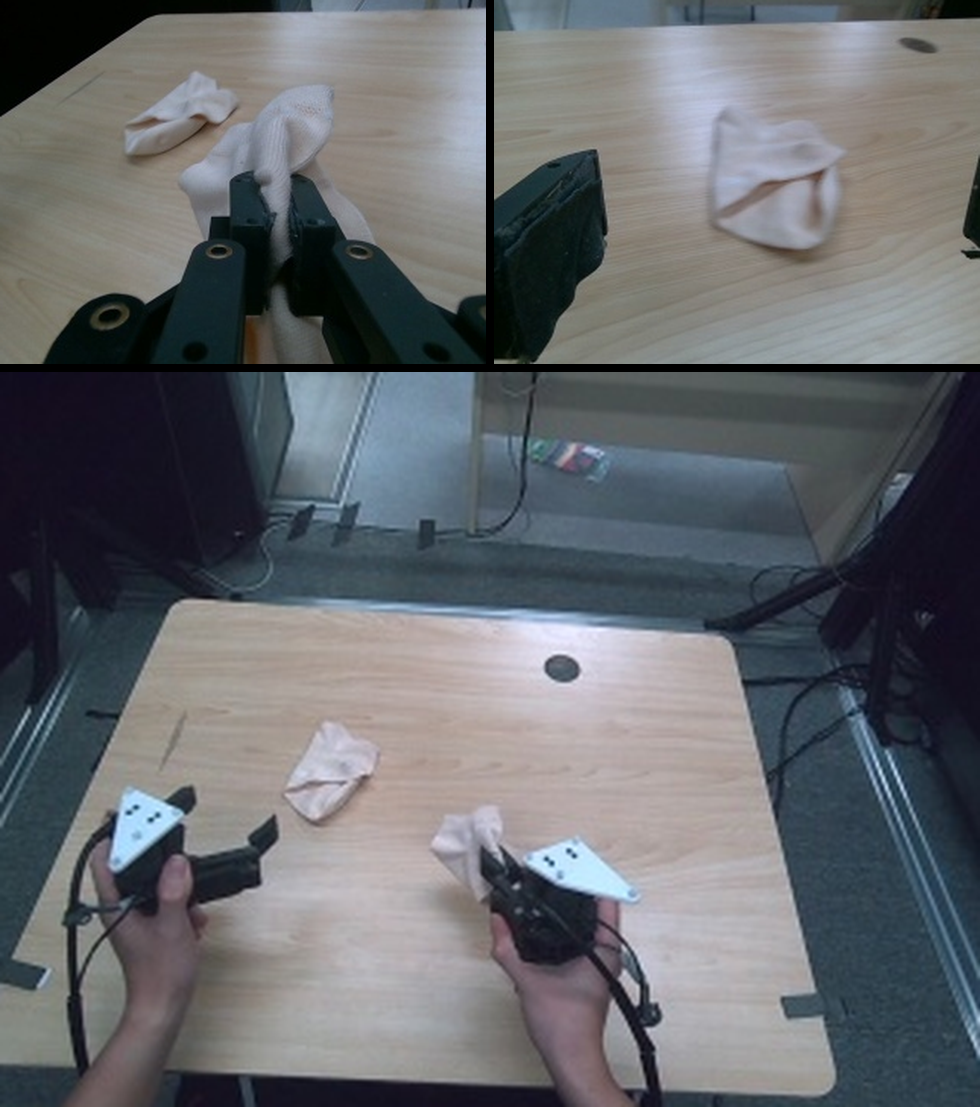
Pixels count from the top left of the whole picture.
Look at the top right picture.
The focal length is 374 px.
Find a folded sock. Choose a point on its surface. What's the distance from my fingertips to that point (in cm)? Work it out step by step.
Where the fingertips would meet: pixel (779, 164), depth ≈ 11.2 cm
Folded sock: pixel (773, 179), depth ≈ 22.9 cm
Forward = object depth - fingertip depth = 22.9 - 11.2 = 11.7 cm
Right of the fingertips ≈ 0.6 cm
Down from the fingertips ≈ 1.1 cm
Total distance = √(forward² + right² + down²) = √(11.7² + 0.6² + 1.1²) = 11.8 cm
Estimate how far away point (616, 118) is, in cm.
29.0
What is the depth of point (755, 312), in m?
0.18
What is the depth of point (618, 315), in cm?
17.2
